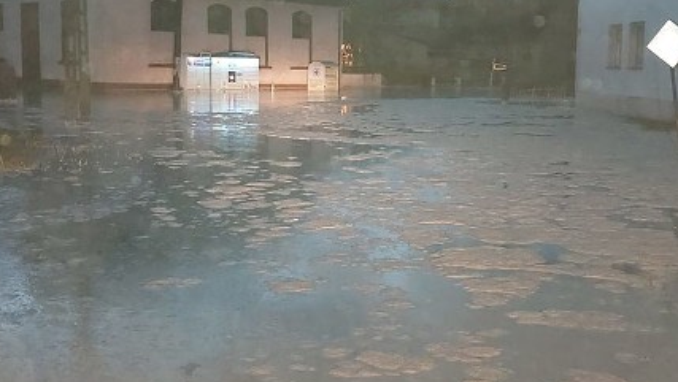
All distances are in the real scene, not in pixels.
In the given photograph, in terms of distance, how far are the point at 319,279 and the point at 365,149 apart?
10.8 meters

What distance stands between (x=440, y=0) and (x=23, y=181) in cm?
6584

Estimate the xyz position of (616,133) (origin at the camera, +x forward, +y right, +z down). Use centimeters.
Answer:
(2292, 646, -133)

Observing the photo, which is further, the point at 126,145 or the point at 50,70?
the point at 50,70

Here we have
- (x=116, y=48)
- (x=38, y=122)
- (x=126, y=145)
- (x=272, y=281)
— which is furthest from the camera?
(x=116, y=48)

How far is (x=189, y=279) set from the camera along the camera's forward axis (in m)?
7.56

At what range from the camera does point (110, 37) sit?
138 feet

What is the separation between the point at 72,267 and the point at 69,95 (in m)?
16.6

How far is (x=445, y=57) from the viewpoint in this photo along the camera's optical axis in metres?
73.1

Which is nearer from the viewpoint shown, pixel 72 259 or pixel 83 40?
pixel 72 259

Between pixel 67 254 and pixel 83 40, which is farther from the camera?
pixel 83 40

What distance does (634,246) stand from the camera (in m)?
8.99

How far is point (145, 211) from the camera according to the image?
10.8 meters

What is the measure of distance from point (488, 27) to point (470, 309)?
6555cm

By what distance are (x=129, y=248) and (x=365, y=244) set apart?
81.7 inches

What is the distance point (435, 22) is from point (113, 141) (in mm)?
58557

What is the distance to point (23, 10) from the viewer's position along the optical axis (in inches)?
1772

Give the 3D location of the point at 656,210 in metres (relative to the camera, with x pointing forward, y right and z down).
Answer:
(11.19, 3.61, 0.22)

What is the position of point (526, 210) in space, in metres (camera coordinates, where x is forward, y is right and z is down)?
(11.11, 2.10, 0.21)

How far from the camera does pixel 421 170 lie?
588 inches

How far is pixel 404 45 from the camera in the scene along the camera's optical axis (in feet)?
237

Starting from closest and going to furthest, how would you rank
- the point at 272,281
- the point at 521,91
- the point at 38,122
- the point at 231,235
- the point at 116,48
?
the point at 272,281
the point at 231,235
the point at 38,122
the point at 116,48
the point at 521,91

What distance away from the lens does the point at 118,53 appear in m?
42.4
